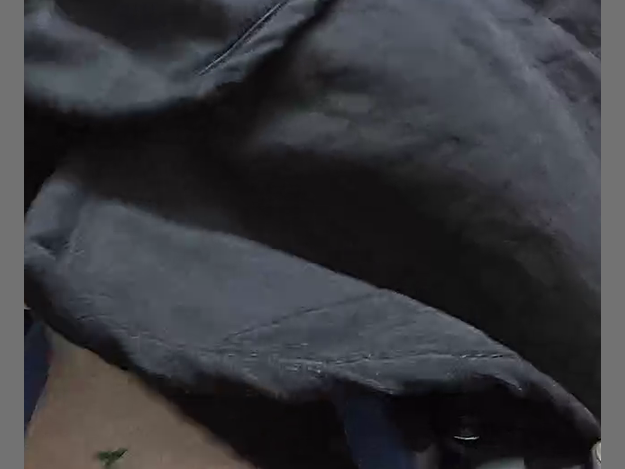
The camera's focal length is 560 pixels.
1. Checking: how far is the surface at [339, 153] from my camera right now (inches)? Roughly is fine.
about 5 inches
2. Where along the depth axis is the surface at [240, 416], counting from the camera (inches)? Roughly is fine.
about 5 inches
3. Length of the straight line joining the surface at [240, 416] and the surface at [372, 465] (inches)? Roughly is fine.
about 2 inches
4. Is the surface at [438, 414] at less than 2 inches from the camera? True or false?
false
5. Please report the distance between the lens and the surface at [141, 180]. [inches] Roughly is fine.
about 5 inches
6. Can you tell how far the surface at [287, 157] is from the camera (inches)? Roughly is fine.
about 5 inches
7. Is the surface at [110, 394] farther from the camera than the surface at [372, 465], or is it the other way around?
the surface at [110, 394]
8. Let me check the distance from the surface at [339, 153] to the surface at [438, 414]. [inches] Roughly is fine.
about 2 inches
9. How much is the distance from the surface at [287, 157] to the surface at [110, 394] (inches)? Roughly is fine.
about 3 inches
